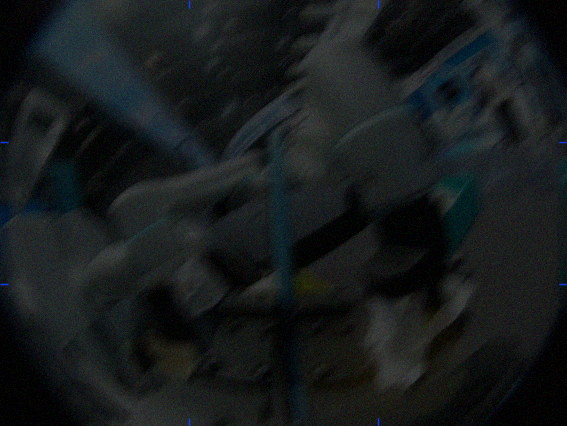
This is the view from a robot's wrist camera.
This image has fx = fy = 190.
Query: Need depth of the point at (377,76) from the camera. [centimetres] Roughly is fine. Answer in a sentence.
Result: Seen from the camera, the point at (377,76) lies at a depth of 13 centimeters.
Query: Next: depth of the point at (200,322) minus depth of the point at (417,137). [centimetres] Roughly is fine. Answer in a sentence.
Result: The extra depth of the point at (200,322) over the point at (417,137) is 90 centimeters.
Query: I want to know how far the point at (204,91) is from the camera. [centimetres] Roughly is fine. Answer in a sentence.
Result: The photo places the point at (204,91) at a depth of 471 centimeters.
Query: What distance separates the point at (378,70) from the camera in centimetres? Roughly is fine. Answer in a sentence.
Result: The point at (378,70) has a depth from the camera of 13 centimeters.
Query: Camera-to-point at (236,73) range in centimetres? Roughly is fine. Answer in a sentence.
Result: The camera sees the point at (236,73) at a depth of 468 centimeters.
